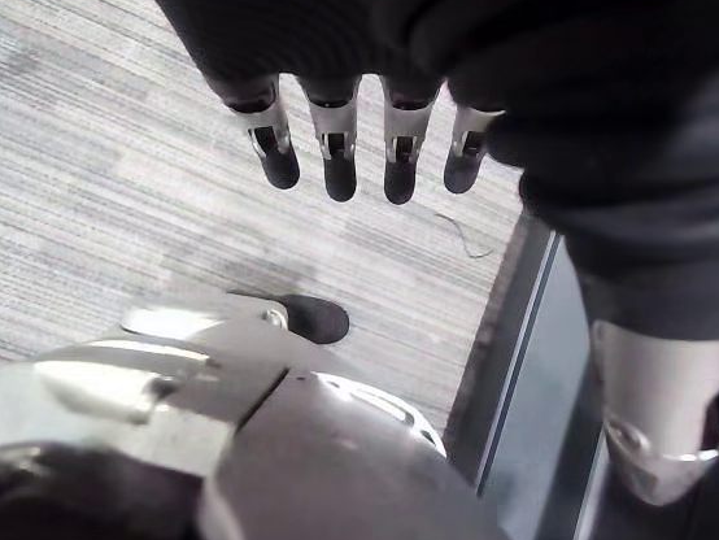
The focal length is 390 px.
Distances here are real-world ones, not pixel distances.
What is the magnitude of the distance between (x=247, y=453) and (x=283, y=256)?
1.536 feet

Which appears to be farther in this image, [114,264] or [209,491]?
[114,264]

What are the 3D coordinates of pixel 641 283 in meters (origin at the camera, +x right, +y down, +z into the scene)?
(0.045, 0.002, 0.060)

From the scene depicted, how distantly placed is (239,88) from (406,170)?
0.082 metres

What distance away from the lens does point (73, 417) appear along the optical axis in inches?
3.69

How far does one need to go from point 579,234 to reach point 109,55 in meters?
0.638

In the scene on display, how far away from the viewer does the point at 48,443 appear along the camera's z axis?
85mm

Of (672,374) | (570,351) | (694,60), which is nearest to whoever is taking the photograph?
(694,60)

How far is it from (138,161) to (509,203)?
1.690ft

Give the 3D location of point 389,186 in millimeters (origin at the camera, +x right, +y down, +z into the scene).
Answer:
(15, -38, 182)

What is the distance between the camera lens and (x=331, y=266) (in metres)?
0.556

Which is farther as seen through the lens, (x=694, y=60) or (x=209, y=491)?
(x=209, y=491)

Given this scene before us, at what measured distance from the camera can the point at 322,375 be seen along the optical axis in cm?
16.1

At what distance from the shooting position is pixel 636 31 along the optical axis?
1.74 inches

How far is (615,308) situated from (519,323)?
468mm

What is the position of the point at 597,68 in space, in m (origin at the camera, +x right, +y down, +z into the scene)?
(0.030, -0.025, 0.049)

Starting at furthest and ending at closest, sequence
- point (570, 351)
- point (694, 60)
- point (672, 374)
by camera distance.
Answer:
point (570, 351), point (672, 374), point (694, 60)

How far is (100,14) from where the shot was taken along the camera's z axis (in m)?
0.531

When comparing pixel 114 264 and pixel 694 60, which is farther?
pixel 114 264

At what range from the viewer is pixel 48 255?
50.6 centimetres

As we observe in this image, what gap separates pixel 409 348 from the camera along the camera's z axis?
22.43 inches

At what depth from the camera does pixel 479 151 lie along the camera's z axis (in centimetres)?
14.8
